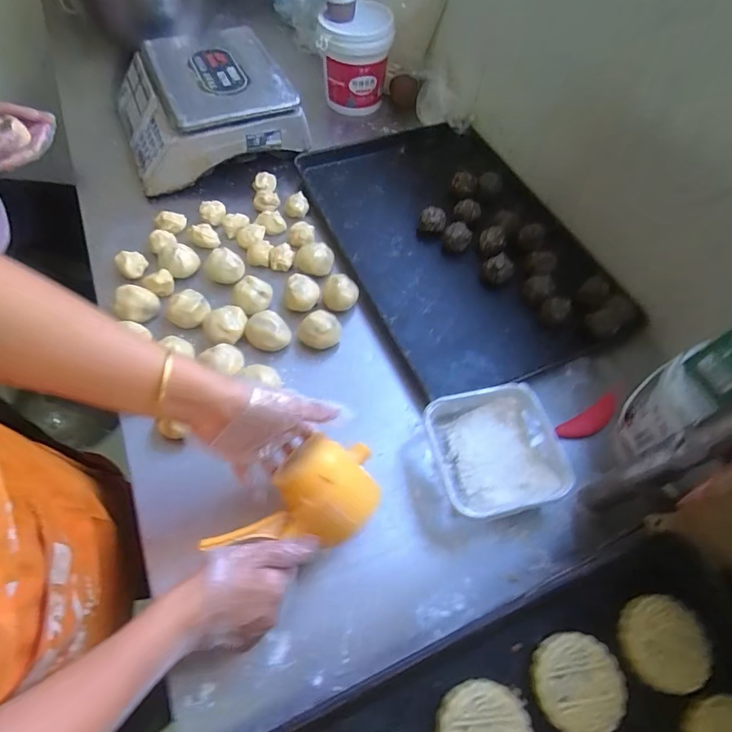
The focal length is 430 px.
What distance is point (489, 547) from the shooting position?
52.0cm

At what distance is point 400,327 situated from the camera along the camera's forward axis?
0.691 meters

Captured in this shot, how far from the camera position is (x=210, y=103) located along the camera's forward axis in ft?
2.552

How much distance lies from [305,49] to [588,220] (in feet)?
2.743

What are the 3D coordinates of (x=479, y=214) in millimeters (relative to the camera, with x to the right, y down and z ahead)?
(207, -277, 784)

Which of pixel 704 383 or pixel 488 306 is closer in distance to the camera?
pixel 704 383

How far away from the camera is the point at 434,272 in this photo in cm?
74.1

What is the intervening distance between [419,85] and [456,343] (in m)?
0.630

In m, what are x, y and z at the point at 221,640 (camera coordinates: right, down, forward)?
(-0.134, 0.254, 0.398)

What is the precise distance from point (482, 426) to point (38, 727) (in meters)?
0.506

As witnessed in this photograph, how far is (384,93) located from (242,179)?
39.8cm

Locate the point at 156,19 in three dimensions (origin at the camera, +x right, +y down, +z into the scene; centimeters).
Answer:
(-44.8, -74.3, 92.0)

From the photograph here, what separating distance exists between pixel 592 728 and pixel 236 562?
1.081 feet

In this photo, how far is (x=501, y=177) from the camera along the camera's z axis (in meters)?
0.826

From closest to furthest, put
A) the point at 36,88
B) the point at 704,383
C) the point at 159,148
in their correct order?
the point at 704,383 < the point at 159,148 < the point at 36,88

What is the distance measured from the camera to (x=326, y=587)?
500 millimetres

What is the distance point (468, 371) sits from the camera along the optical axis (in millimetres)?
633

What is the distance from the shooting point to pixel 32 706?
293 millimetres

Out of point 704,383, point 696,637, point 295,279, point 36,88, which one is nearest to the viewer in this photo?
point 696,637

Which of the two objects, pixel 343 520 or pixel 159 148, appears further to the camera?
pixel 159 148

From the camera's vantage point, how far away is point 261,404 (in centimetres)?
39.8

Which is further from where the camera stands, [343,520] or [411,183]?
[411,183]

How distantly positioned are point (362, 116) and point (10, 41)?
106.5 cm
